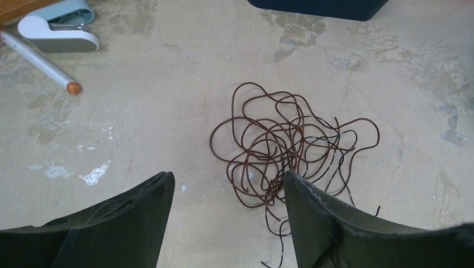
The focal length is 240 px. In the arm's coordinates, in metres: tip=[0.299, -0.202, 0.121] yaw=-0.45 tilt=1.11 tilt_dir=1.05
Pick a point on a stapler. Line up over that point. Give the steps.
Stapler: pixel (53, 26)
Going straight down, the gripper lands at: (217, 187)
Error right in the picture ≈ -0.172 m
Error up in the picture ≈ 0.156 m
Picture right, in the arm's axes = (cos(yaw), sin(yaw)) = (cos(-0.45), sin(-0.45)) = (0.900, -0.435)
Picture up, in the arm's axes = (-sin(yaw), cos(yaw)) = (0.435, 0.900)
Move = error right * picture right + error up * picture up = -0.172 * (0.900, -0.435) + 0.156 * (0.435, 0.900) = (-0.087, 0.215) m
New position = tip + move = (0.299, -0.202) + (-0.087, 0.215) = (0.212, 0.013) m
Length of the move = sqrt((-0.087)^2 + 0.215^2) = 0.232 m
Lined up before moving (within 0.02 m)? 0.232 >= 0.02, so no
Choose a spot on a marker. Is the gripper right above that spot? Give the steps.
Marker: pixel (18, 46)
Going straight down, the gripper lands at: (217, 187)
Error right in the picture ≈ -0.207 m
Error up in the picture ≈ 0.137 m
Picture right, in the arm's axes = (cos(yaw), sin(yaw)) = (cos(-0.45), sin(-0.45)) = (0.900, -0.435)
Picture up, in the arm's axes = (-sin(yaw), cos(yaw)) = (0.435, 0.900)
Move = error right * picture right + error up * picture up = -0.207 * (0.900, -0.435) + 0.137 * (0.435, 0.900) = (-0.127, 0.213) m
New position = tip + move = (0.299, -0.202) + (-0.127, 0.213) = (0.172, 0.011) m
Length of the move = sqrt((-0.127)^2 + 0.213^2) = 0.248 m
Lined up (within 0.02 m)? 0.248 >= 0.02, so no
